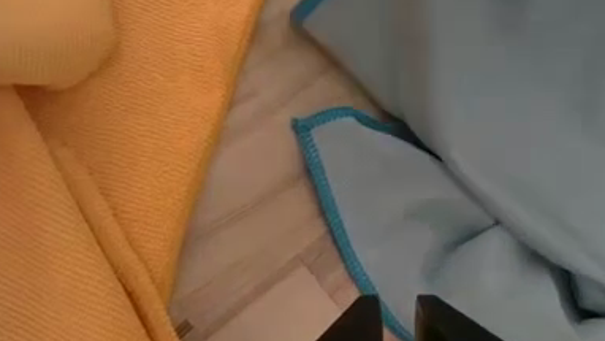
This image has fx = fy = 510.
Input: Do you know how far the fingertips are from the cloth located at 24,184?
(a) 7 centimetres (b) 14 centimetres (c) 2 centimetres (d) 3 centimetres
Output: (b)
